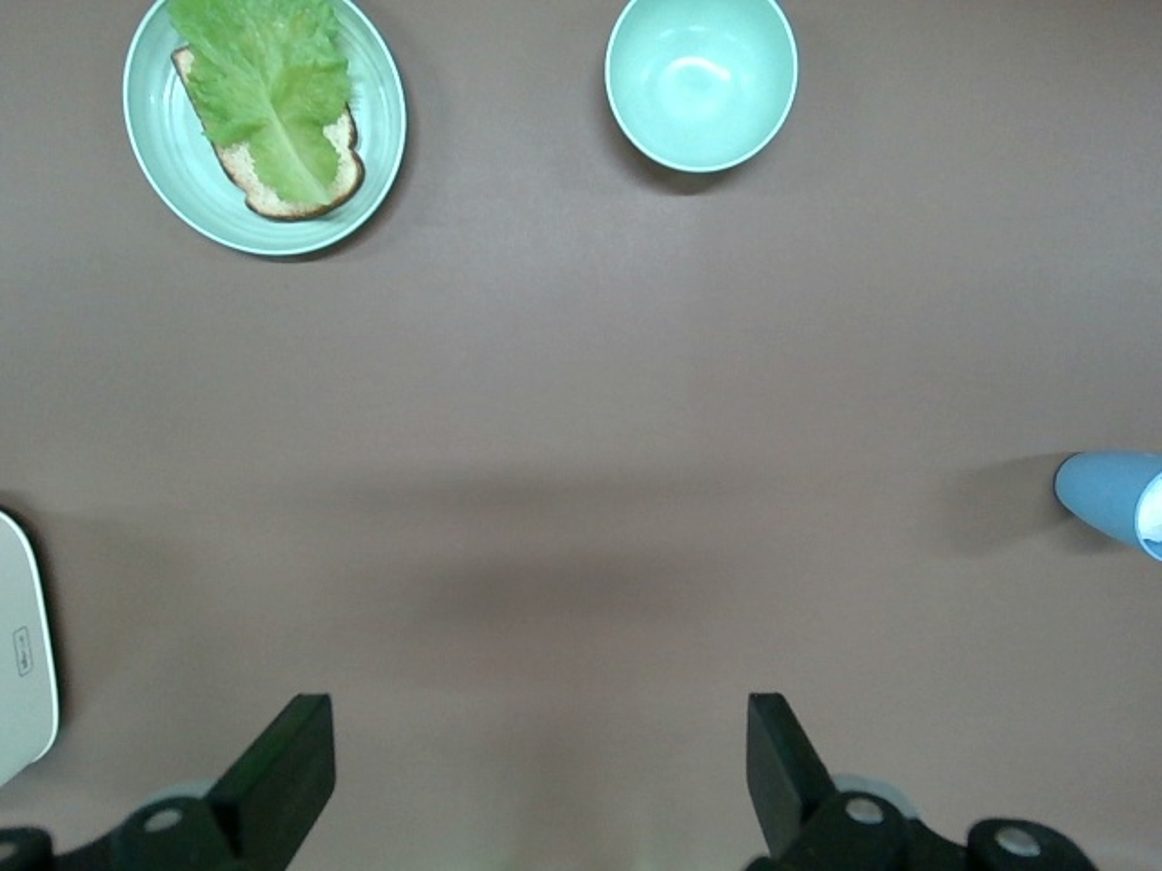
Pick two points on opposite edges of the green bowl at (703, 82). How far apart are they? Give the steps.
Real size ≈ 13.6 cm
Edges: (605, 87), (796, 87)
Size in the image = 796 - 605 = 191 px
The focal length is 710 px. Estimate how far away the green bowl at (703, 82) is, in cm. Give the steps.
Distance = focal length × real size / size in the image = 710 × 13.6 / 191 = 50.6 cm
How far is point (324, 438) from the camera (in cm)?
57.5
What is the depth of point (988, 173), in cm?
56.4
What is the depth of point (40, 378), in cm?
55.5
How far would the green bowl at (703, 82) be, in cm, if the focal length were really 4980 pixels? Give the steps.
Distance = focal length × real size / size in the image = 4980 × 13.6 / 191 = 354.6 cm
